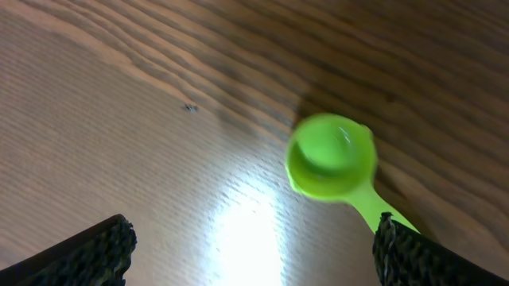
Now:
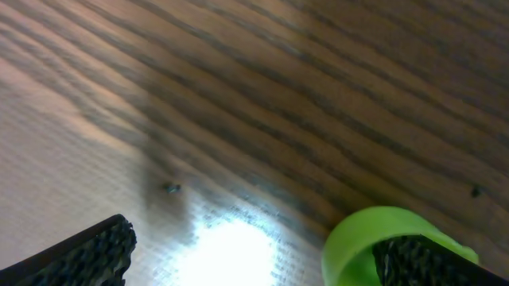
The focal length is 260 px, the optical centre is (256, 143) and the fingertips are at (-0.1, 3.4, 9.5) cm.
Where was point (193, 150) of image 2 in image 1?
[204, 82]
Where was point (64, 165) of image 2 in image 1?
[122, 98]
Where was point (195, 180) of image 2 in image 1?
[206, 102]
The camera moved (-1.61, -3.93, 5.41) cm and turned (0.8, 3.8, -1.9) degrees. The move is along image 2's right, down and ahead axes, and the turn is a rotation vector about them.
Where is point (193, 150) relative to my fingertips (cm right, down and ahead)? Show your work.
Same point in image 1: (204, 82)
Lens distortion: small
Corrected for the turn = (204, 82) rotated by (-0.8, -3.8, 1.9) degrees = (188, 83)
Parallax in y = 83 − 150 = -67 px
Pixels from centre = 83 − 143 = -60 px
Depth = (focal length × move down − pixels from centre × move ahead) ÷ parallax = (260 × (-3.93) − (-60) × 5.41) ÷ (-67) = (-1021.8 − (-324.6)) ÷ (-67) = -697.2 ÷ (-67) = 10.4 cm
Right of the camera = (x − centre x) × depth ÷ focal length = (193 − 256) × 10.4 ÷ 260 = -2.5 cm
Down from the camera = (y − centre y) × depth ÷ focal length = (150 − 143) × 10.4 ÷ 260 = 0.3 cm
Offset = (right, down, depth) − fingertips = (-2.5, 0.3, 10.4) − (-0.1, 3.4, 9.5) = (-2.4, -3.1, 0.9) cm
Is that point where the fingertips would close? no
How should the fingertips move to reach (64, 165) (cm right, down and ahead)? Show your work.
Same point in image 1: (122, 98)
Lens distortion: small
Corrected for the turn = (122, 98) rotated by (-0.8, -3.8, 1.9) degrees = (101, 95)
Parallax in y = 95 − 165 = -70 px
Pixels from centre = 95 − 143 = -48 px
Depth = (focal length × move down − pixels from centre × move ahead) ÷ parallax = (260 × (-3.93) − (-48) × 5.41) ÷ (-70) = (-1021.8 − (-259.68)) ÷ (-70) = -762.12 ÷ (-70) = 10.9 cm
Right of the camera ≈ -8.2 cm
Down from the camera ≈ 1.0 cm
Offset = (right, down, depth) − fingertips = (-8.2, 1.0, 10.9) − (-0.1, 3.4, 9.5) = (-8.1, -2.4, 1.4) cm
Is that point where the fingertips would close? no
